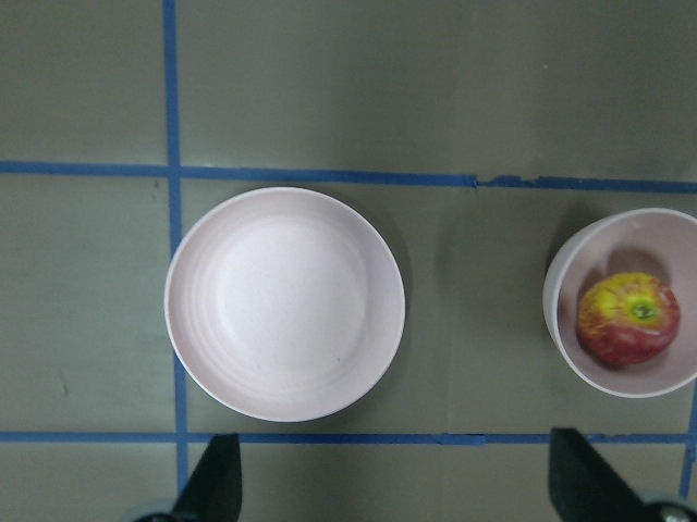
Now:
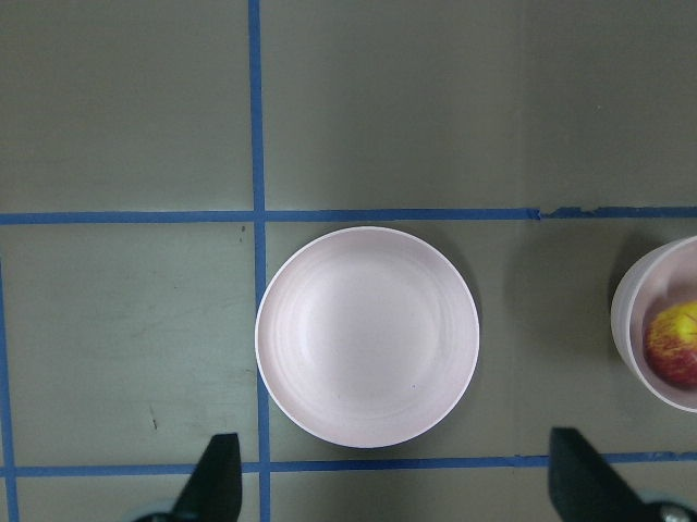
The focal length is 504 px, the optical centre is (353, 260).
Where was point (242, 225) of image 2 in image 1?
[155, 181]
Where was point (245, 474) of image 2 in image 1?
[161, 445]
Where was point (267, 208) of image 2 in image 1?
[182, 163]
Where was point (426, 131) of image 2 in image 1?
[358, 86]
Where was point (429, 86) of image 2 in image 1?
[362, 36]
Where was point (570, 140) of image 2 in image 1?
[512, 103]
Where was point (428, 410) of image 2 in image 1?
[350, 384]
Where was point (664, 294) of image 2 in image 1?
[603, 269]
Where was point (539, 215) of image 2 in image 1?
[476, 183]
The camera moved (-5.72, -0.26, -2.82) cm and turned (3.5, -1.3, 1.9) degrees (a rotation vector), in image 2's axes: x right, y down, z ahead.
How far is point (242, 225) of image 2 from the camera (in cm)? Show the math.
In image 1: (155, 181)
Lens distortion: small
With the camera's turn undone = (155, 181) rotated by (-3.5, 1.3, -1.9) degrees = (168, 219)
Shift in x = 168 - 242 = -74 px
Pixels from centre = 168 - 353 = -185 px
Depth = (focal length × move right - pixels from centre × move ahead) / shift = (504 × (-5.72) - (-185) × (-2.82)) / (-74) = (-2882.88 - 521.7) / (-74) = -3404.58 / (-74) = 46.0 cm
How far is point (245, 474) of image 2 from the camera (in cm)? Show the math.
In image 1: (161, 445)
Lens distortion: small
With the camera's turn undone = (161, 445) rotated by (-3.5, 1.3, -1.9) degrees = (176, 485)
Shift in x = 176 - 245 = -69 px
Pixels from centre = 176 - 353 = -177 px
Depth = (focal length × move right - pixels from centre × move ahead) / shift = (504 × (-5.72) - (-177) × (-2.82)) / (-69) = (-2882.88 - 499.14) / (-69) = -3382.02 / (-69) = 49.0 cm
